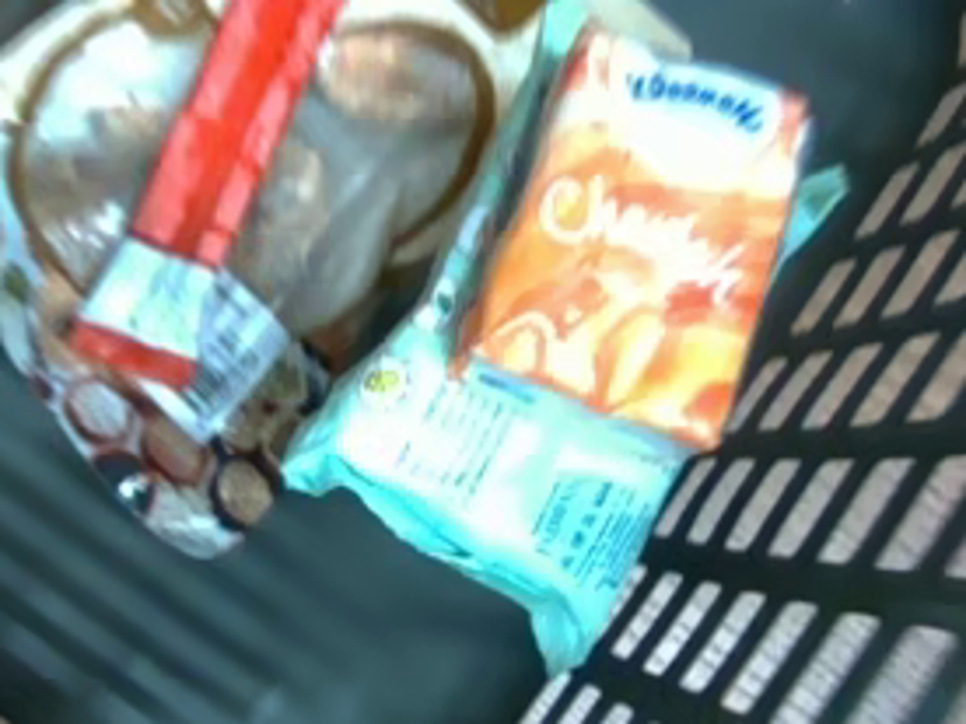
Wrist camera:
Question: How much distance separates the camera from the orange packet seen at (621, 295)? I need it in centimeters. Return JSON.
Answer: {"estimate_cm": 21.6}

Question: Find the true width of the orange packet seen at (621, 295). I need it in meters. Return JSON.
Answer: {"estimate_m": 0.050}

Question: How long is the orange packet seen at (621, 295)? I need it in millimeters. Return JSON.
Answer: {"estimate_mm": 73}

